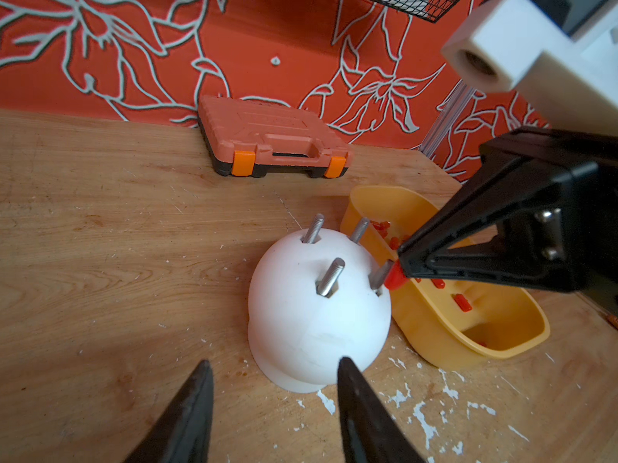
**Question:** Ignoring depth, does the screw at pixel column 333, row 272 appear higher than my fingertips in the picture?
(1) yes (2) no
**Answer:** (1) yes

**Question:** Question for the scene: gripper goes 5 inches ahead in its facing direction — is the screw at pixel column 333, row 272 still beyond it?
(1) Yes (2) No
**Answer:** (2) No

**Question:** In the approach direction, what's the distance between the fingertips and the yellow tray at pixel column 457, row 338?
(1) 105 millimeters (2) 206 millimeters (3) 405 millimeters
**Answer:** (1) 105 millimeters

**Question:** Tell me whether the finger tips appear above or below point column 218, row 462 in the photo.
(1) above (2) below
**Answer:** (1) above

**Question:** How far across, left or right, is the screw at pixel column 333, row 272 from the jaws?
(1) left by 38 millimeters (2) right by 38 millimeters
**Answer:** (2) right by 38 millimeters

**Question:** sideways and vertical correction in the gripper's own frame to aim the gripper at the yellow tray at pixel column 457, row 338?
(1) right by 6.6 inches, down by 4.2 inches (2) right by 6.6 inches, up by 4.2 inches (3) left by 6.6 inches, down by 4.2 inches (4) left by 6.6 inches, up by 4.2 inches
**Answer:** (1) right by 6.6 inches, down by 4.2 inches

